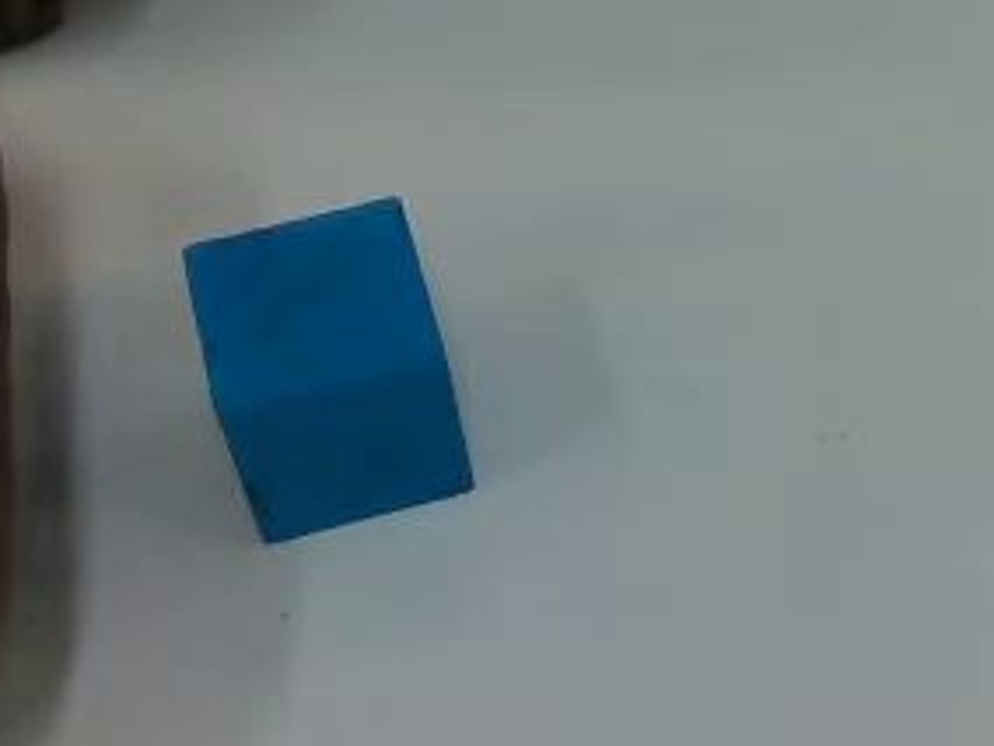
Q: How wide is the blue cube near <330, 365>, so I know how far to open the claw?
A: Maybe 48 millimetres.
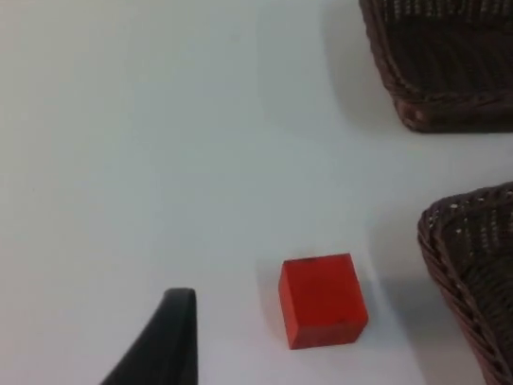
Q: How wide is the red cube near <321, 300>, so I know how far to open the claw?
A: Maybe 59 millimetres.
